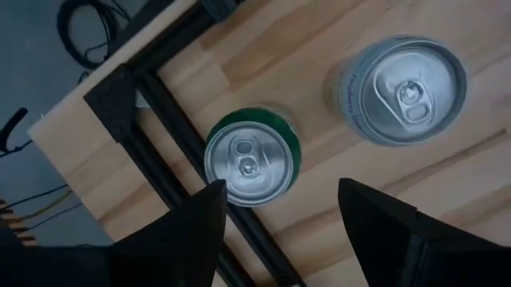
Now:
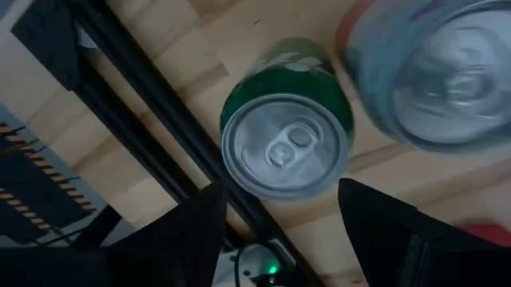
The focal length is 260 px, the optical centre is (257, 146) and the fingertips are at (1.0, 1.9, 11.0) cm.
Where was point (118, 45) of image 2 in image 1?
[166, 105]
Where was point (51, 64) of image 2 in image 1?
[108, 122]
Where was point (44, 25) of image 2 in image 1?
[110, 92]
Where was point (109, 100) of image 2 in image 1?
[149, 150]
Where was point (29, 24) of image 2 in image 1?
[99, 91]
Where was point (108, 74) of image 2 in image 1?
[151, 129]
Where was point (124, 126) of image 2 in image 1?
[158, 172]
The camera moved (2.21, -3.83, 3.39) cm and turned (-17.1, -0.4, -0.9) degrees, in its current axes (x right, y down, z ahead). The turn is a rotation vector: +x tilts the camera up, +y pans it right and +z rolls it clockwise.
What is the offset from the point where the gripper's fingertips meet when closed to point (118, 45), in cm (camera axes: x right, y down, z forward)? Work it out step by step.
In image 1: (166, 105)
Lens distortion: small
With the camera's turn undone = (166, 105) rotated by (17.1, 0.4, 0.9) degrees = (160, 17)
Parallax in x = 160 - 118 = 42 px
Pixels from centre = 160 - 257 = -97 px
Depth = (focal length * move right - pixels from centre * move ahead) / parallax = (260 * 2.21 - (-97) * 3.39) / 42 = (574.6 - (-328.83)) / 42 = 903.43 / 42 = 21.5 cm
Right of the camera = (x - centre x) * depth / focal length = (118 - 257) * 21.5 / 260 = -11.5 cm
Down from the camera = (y - centre y) * depth / focal length = (45 - 146) * 21.5 / 260 = -8.4 cm
Offset = (right, down, depth) - fingertips = (-11.5, -8.4, 21.5) - (1.0, 1.9, 11.0) = (-12.5, -10.3, 10.5) cm
Would the fingertips close on that exact spot? no
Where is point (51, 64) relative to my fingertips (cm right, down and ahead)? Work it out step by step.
In image 1: (108, 122)
Lens distortion: small
With the camera's turn undone = (108, 122) rotated by (17.1, 0.4, 0.9) degrees = (100, 37)
Parallax in x = 100 - 51 = 49 px
Pixels from centre = 100 - 257 = -157 px
Depth = (focal length * move right - pixels from centre * move ahead) / parallax = (260 * 2.21 - (-157) * 3.39) / 49 = (574.6 - (-532.23)) / 49 = 1106.83 / 49 = 22.6 cm
Right of the camera ≈ -18.2 cm
Down from the camera ≈ -7.2 cm
Offset = (right, down, depth) - fingertips = (-18.2, -7.2, 22.6) - (1.0, 1.9, 11.0) = (-19.2, -9.1, 11.6) cm
Would the fingertips close on that exact spot? no
